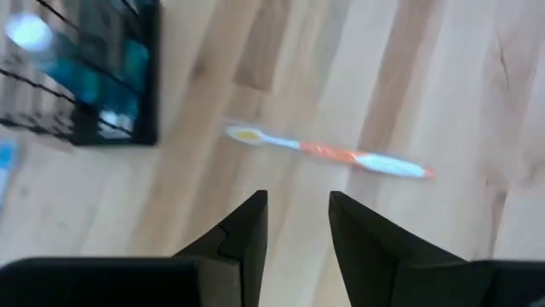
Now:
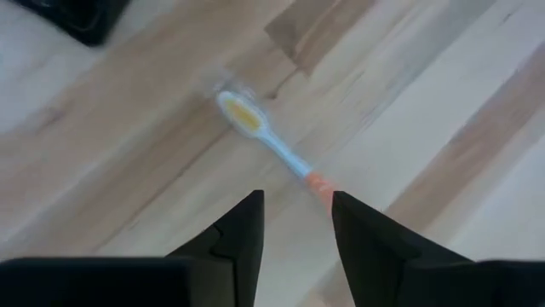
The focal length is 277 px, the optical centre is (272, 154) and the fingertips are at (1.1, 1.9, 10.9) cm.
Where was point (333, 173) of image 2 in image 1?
[315, 137]
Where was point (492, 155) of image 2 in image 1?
[411, 69]
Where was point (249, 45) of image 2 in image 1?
[229, 96]
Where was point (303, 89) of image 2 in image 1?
[273, 100]
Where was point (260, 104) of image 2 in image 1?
[252, 123]
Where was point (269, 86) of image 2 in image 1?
[251, 111]
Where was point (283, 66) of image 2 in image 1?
[254, 95]
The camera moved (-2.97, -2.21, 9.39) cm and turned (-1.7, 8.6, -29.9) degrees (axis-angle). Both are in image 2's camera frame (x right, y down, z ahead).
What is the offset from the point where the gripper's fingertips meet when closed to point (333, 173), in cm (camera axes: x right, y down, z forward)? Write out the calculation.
Match in image 1: (315, 137)
Lens distortion: small
Without the rotation = (315, 137) rotated by (1.7, -8.6, 29.9) degrees = (280, 142)
Shift in x = 280 - 333 = -53 px
Pixels from centre = 280 - 272 = 8 px
Depth = (focal length × move right - pixels from centre × move ahead) / shift = (277 × (-2.97) - 8 × 9.39) / (-53) = (-822.69 - 75.12) / (-53) = -897.81 / (-53) = 16.9 cm
Right of the camera = (x - centre x) × depth / focal length = (333 - 272) × 16.9 / 277 = 3.7 cm
Down from the camera = (y - centre y) × depth / focal length = (173 - 154) × 16.9 / 277 = 1.2 cm
Offset = (right, down, depth) - fingertips = (3.7, 1.2, 16.9) - (1.1, 1.9, 10.9) = (2.6, -0.7, 6.0) cm
If I closed now, would that point be between the fingertips? no
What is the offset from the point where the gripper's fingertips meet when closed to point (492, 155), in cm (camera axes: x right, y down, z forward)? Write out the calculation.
Match in image 1: (411, 69)
Lens distortion: small
Without the rotation = (411, 69) rotated by (1.7, -8.6, 29.9) degrees = (388, 132)
Shift in x = 388 - 492 = -104 px
Pixels from centre = 388 - 272 = 116 px
Depth = (focal length × move right - pixels from centre × move ahead) / shift = (277 × (-2.97) - 116 × 9.39) / (-104) = (-822.69 - 1089.24) / (-104) = -1911.93 / (-104) = 18.4 cm
Right of the camera ≈ 14.8 cm
Down from the camera ≈ 0.1 cm
Offset = (right, down, depth) - fingertips = (14.8, 0.1, 18.4) - (1.1, 1.9, 10.9) = (13.7, -1.8, 7.5) cm
If I closed now, would that point be between the fingertips? no
